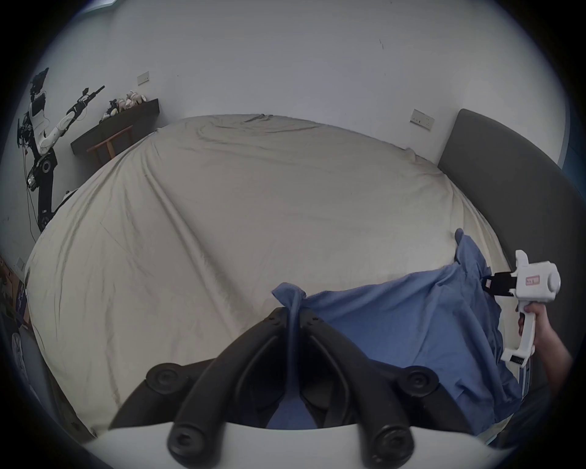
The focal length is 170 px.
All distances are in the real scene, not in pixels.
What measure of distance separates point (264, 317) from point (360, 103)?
1194mm

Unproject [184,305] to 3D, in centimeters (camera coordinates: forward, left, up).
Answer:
(19.4, 14.7, -9.6)

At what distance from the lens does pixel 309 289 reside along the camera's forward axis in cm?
23.7

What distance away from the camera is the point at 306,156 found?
54.4 centimetres

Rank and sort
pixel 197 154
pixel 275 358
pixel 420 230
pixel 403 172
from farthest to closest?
1. pixel 403 172
2. pixel 197 154
3. pixel 420 230
4. pixel 275 358

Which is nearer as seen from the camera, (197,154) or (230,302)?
(230,302)

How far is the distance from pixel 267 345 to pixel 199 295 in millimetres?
182

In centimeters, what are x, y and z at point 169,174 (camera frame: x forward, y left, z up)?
(40.2, 35.8, 17.6)

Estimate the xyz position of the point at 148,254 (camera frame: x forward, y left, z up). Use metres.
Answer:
(0.232, 0.252, -0.034)

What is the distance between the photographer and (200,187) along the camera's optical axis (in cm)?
37.0

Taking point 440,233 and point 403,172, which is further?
point 403,172

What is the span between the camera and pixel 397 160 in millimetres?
706

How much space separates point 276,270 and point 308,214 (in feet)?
0.465

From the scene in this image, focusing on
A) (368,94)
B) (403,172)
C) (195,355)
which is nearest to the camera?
(195,355)

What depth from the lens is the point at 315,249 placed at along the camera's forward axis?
28.7 centimetres

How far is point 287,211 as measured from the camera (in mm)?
343

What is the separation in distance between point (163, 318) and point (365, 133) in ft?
4.229

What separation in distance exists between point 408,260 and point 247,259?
29.9cm

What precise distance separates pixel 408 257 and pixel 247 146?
1.971 feet

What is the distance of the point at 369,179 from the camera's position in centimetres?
49.1

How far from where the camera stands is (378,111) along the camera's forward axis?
0.825m

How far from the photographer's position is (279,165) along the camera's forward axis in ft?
1.565

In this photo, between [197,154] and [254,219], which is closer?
[254,219]
